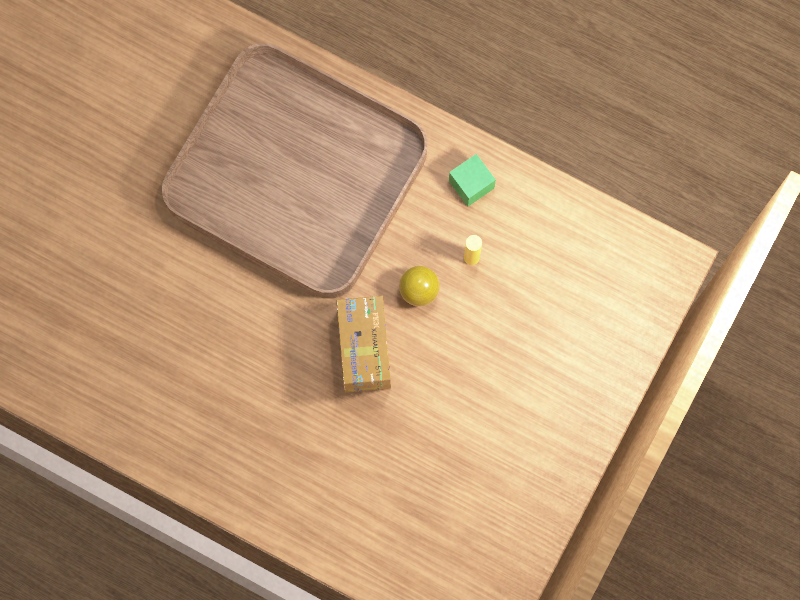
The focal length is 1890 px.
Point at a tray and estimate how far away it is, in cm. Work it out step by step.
Position in the image: (295, 170)
Edge pixels: (200, 117), (390, 221)
Span in the image = sqrt((390 - 200)**2 + (221 - 117)**2) = 217 px
Physical span ~ 31.4 cm
Depth = focal length * physical span / span in the image = 1890 * 31.4 / 217 = 273.5 cm
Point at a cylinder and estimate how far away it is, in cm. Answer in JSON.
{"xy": [472, 249], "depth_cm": 258.9}
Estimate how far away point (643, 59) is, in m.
3.470
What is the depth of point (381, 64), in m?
3.469
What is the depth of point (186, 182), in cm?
269.8
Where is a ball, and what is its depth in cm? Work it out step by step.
Position in the image: (419, 286)
Edge pixels: (399, 286), (439, 286)
Span in the image = 439 - 399 = 40 px
Physical span ~ 5.6 cm
Depth = focal length * physical span / span in the image = 1890 * 5.6 / 40 = 264.6 cm
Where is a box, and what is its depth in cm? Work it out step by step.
Position in the image: (363, 344)
Edge pixels: (359, 298), (367, 390)
Span in the image = sqrt((367 - 359)**2 + (390 - 298)**2) = 92 px
Physical span ~ 12.7 cm
Depth = focal length * physical span / span in the image = 1890 * 12.7 / 92 = 260.9 cm
